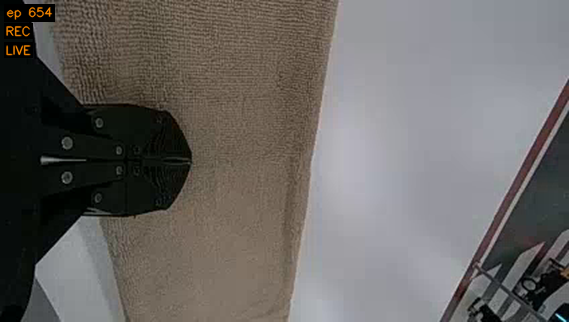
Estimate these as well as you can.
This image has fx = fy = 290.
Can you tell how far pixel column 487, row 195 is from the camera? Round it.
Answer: Roughly 17 in.
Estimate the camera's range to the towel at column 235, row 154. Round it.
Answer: Maybe 8 in.
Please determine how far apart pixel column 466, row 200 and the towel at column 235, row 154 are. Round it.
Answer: Around 14 in, point to point.
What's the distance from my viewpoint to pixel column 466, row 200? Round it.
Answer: Looks like 16 in.
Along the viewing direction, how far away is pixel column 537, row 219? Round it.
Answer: The camera is 118 in from pixel column 537, row 219.
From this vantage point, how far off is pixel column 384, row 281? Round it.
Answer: Roughly 16 in from the viewpoint.
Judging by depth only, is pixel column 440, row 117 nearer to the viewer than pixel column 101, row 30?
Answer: No.
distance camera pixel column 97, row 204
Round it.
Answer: Around 5 in.
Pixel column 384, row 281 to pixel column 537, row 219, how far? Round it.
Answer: 143 in
